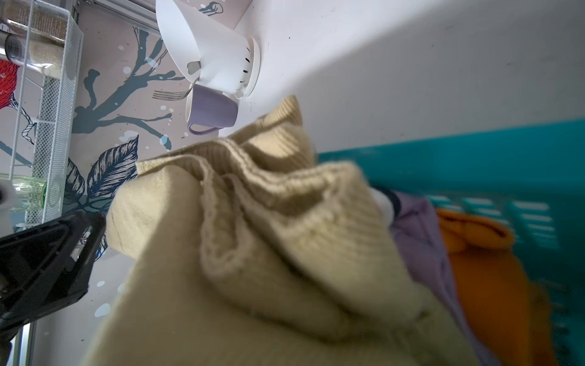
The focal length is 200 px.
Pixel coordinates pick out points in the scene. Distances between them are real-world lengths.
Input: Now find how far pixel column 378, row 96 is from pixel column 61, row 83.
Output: 606 millimeters
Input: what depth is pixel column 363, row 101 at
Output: 204 millimeters
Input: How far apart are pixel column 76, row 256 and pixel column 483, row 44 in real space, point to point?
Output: 381 millimeters
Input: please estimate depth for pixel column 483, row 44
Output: 134 millimeters
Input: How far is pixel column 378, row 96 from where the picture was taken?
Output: 192 millimeters
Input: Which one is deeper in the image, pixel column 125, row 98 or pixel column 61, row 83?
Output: pixel column 125, row 98
